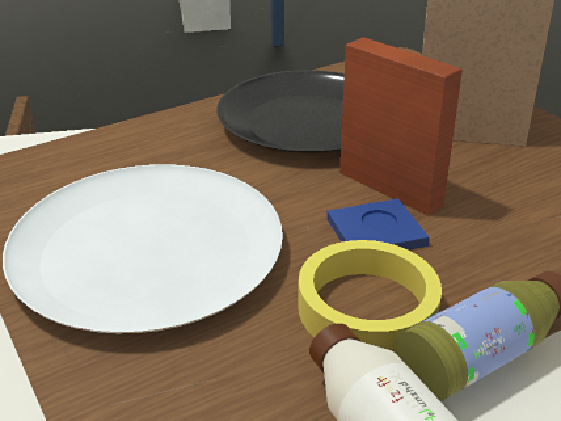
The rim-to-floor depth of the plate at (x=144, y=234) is 14mm.
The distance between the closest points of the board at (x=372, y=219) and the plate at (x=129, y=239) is 45mm.
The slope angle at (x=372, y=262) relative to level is 90°.
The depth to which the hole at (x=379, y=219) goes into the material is 3mm.
